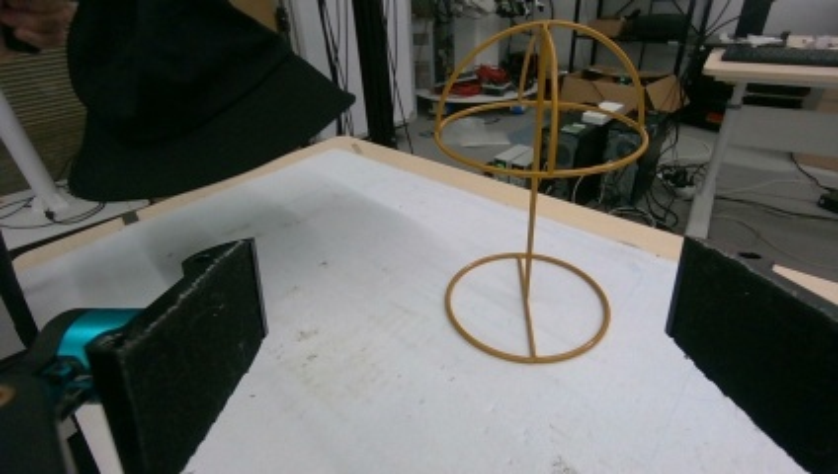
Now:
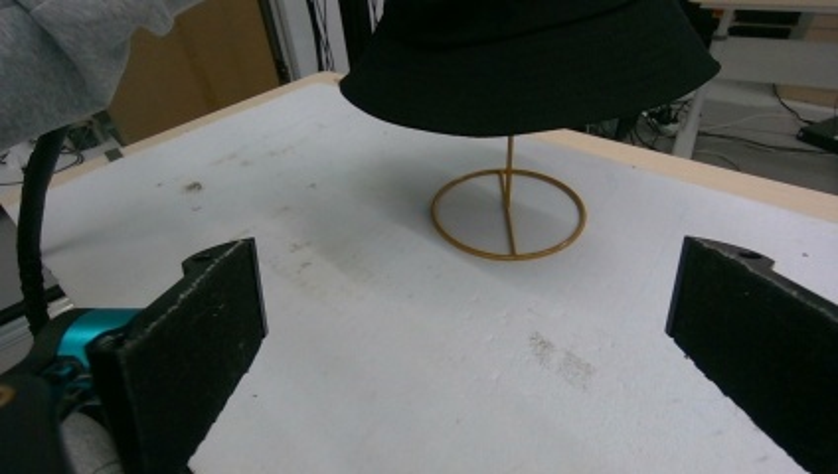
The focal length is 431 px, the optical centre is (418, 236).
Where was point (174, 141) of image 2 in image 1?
[190, 206]
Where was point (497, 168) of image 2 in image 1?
[516, 252]
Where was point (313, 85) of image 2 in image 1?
[331, 151]
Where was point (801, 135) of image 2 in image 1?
[822, 202]
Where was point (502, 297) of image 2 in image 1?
[522, 409]
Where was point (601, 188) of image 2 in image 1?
[625, 280]
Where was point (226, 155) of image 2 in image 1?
[240, 224]
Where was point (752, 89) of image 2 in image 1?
[767, 154]
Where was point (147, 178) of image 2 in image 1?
[159, 247]
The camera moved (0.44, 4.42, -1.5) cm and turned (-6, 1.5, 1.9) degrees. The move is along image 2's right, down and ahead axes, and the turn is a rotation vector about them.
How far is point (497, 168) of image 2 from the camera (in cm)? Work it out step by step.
Match in image 1: (516, 252)
Lens distortion: small
Corrected for the turn = (516, 252) rotated by (6, -1.5, -1.9) degrees = (504, 204)
Shift in y = 204 - 168 = 36 px
Pixels from centre = 204 - 236 = -32 px
Depth = (focal length * move down - pixels from centre * move ahead) / shift = (431 * 4.42 - (-32) * (-1.5)) / 36 = (1905.02 - 48) / 36 = 1857.02 / 36 = 51.6 cm
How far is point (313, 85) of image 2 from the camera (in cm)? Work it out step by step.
Match in image 1: (331, 151)
Lens distortion: small
Corrected for the turn = (331, 151) rotated by (6, -1.5, -1.9) degrees = (313, 106)
Shift in y = 106 - 85 = 21 px
Pixels from centre = 106 - 236 = -130 px
Depth = (focal length * move down - pixels from centre * move ahead) / shift = (431 * 4.42 - (-130) * (-1.5)) / 21 = (1905.02 - 195) / 21 = 1710.02 / 21 = 81.4 cm
